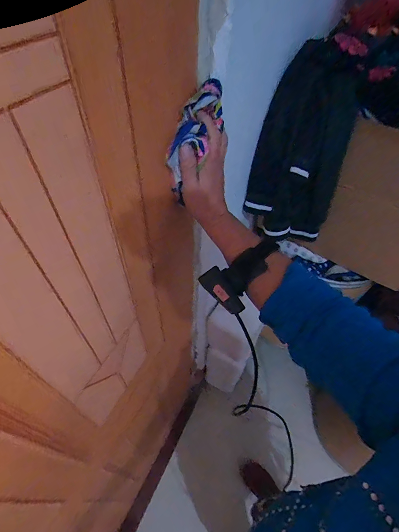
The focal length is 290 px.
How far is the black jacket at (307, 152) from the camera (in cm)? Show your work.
Endpoints: (333, 38), (273, 237)
Real size: about 48.4 cm
Size in the image = sqrt((333 - 273)^2 + (237 - 38)^2) = 208 px
Distance from the camera = focal length * real size / size in the image = 290 * 48.4 / 208 = 67.5 cm
